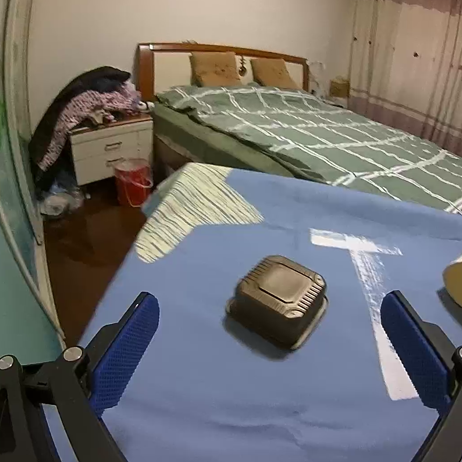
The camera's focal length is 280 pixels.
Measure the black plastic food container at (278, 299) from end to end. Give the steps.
Physical size ≈ 6.6 cm
Endpoints: (258, 335), (301, 265)
Apparent size = √((301 − 258)² + (335 − 265)²) = 82 px
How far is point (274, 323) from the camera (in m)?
0.19
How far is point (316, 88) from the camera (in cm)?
311.1
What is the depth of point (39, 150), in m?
1.28
